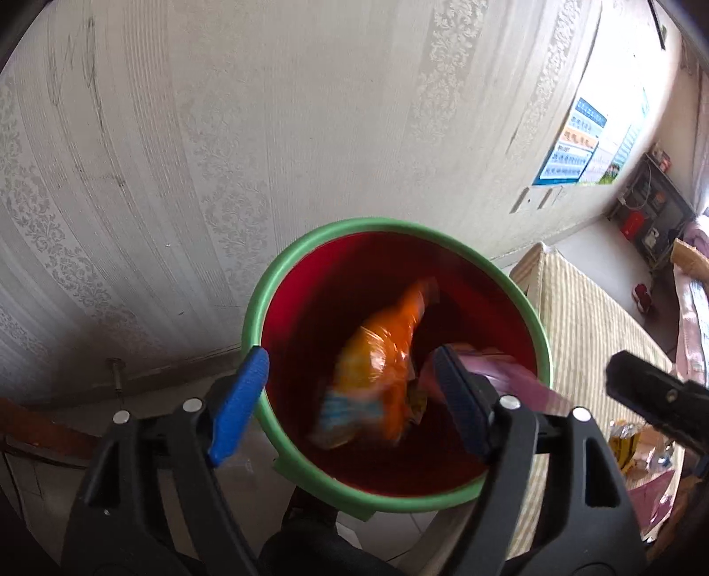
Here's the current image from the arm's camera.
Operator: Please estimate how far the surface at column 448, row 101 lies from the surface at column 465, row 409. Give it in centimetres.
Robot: 36.2
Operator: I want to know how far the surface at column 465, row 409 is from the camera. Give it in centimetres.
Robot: 7.7
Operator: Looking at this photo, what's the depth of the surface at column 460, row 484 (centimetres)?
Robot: 12.9
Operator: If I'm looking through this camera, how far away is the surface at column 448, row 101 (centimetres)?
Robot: 29.1
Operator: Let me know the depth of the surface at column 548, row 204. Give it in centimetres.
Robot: 71.4
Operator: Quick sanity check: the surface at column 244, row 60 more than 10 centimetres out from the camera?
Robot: yes
